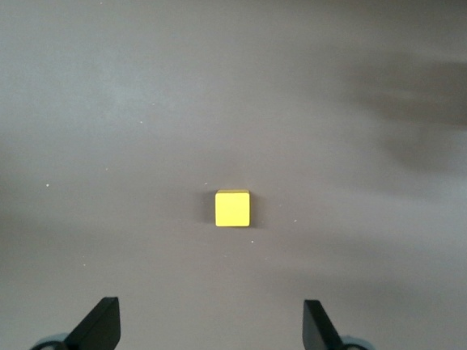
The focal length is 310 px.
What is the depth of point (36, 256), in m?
0.54
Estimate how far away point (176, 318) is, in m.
0.54
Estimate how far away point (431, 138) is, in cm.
48.1
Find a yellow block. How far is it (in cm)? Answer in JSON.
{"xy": [231, 202], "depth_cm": 46.1}
